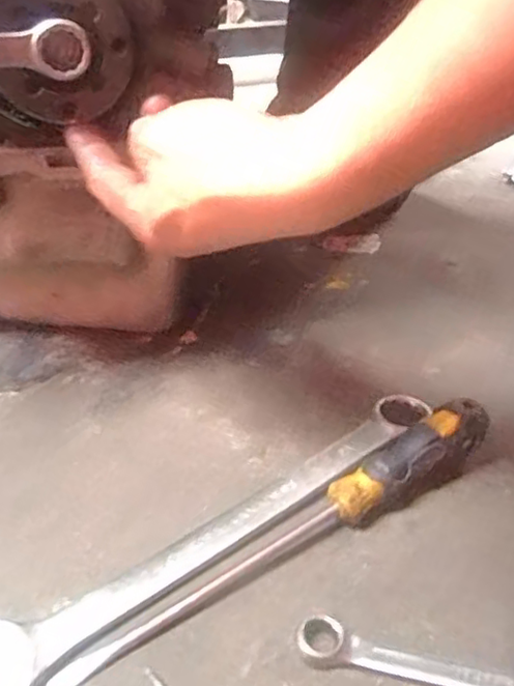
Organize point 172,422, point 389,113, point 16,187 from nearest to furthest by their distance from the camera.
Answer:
point 389,113, point 16,187, point 172,422

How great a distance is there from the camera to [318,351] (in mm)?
476

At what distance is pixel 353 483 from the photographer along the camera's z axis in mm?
333

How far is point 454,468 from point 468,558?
5.7 centimetres

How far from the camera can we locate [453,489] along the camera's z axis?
356mm

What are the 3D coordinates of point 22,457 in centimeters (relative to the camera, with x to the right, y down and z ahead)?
(-13.5, 6.6, 38.2)

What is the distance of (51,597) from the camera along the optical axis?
0.306 meters

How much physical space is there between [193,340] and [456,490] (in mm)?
222

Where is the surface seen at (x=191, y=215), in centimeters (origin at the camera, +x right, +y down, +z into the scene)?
(-2.8, -5.5, 28.2)

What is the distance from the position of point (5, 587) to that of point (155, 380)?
0.168 m

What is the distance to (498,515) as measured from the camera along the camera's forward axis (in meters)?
0.343

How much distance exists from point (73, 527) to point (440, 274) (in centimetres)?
37.6

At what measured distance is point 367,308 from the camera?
20.64 inches

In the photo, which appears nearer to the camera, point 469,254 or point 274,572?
point 274,572

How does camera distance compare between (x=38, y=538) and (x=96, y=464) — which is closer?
(x=38, y=538)

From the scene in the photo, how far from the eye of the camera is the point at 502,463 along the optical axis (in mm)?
372

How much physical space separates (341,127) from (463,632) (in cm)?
21.7

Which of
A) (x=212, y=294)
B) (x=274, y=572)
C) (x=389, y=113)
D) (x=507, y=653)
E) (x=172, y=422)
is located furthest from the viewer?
(x=212, y=294)

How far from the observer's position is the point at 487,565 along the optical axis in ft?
1.043

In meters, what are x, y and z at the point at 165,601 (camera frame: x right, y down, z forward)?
(-0.041, 0.117, 0.299)

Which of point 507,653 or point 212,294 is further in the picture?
point 212,294

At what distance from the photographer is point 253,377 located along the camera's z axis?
45.3 cm

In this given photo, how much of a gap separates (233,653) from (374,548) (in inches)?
3.39
